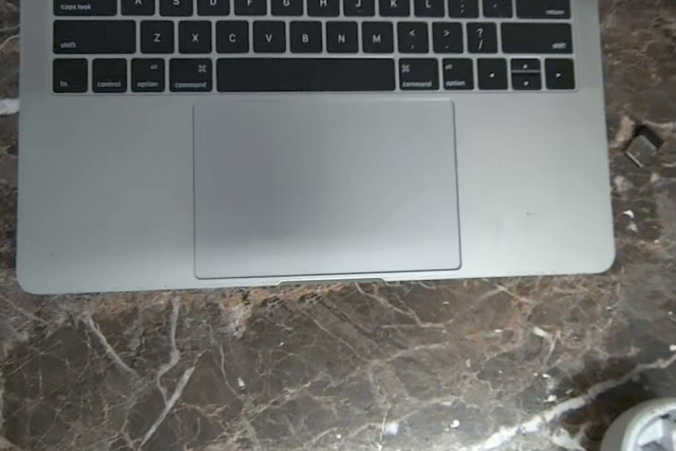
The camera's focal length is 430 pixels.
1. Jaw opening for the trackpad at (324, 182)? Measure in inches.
It's about 3.3 in across.
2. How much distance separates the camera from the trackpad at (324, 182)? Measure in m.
Somewhere near 0.224 m.
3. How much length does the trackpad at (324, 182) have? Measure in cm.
It comes to about 13.5 cm.
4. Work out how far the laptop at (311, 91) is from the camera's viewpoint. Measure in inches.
About 8.8 in from the camera.
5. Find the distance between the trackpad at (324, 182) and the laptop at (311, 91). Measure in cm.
Just about 4.5 cm.
